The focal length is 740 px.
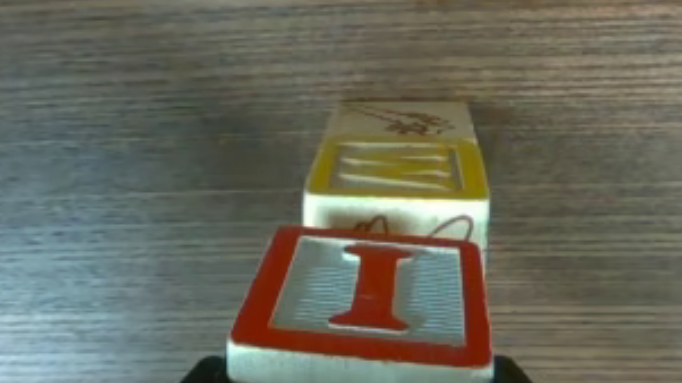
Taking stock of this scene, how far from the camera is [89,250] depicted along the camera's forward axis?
195mm

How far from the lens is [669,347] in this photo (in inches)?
7.51

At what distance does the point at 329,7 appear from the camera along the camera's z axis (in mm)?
165

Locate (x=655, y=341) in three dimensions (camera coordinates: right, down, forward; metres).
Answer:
(0.081, 0.038, 0.190)

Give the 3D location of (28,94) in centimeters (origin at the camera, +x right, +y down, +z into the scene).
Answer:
(-7.6, -2.4, 18.0)

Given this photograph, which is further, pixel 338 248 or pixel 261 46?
pixel 261 46

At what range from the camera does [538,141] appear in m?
0.172

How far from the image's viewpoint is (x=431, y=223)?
0.384 feet

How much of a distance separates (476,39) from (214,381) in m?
0.107

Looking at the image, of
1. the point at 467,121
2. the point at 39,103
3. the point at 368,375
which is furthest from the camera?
the point at 39,103

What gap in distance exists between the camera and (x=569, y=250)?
0.598 ft

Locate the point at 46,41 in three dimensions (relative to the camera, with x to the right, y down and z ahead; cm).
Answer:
(-7.0, -3.6, 17.4)

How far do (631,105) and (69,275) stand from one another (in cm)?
14.8

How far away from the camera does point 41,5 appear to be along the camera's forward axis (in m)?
0.171

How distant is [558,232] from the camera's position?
7.12 inches

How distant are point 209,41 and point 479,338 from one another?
108 mm

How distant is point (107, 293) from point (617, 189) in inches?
5.24

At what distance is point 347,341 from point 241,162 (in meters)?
0.102

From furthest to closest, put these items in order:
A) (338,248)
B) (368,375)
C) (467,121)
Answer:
(467,121) → (338,248) → (368,375)

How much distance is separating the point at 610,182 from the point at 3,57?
149 millimetres

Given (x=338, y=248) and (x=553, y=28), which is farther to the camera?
(x=553, y=28)

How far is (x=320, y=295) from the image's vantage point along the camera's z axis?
0.095 m

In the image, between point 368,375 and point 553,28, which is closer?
point 368,375
